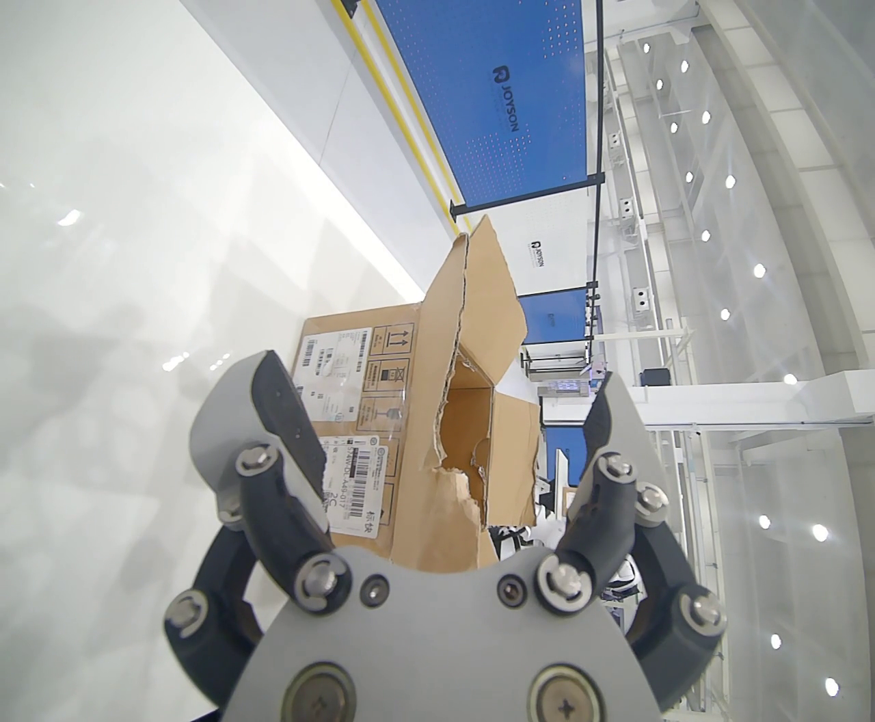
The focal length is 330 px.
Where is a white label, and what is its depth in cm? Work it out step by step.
Location: (329, 372)
Opposite edges: (321, 420), (336, 332)
Span in pixels = √((336 - 321)² + (420 - 332)²) = 89 px
True span ≈ 9.7 cm
Distance = focal length × true span / span in pixels = 330 × 9.7 / 89 = 36.0 cm
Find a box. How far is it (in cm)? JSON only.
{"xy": [372, 377], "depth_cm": 31.7}
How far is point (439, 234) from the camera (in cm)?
247.1
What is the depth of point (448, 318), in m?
0.227
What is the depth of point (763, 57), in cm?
587.3
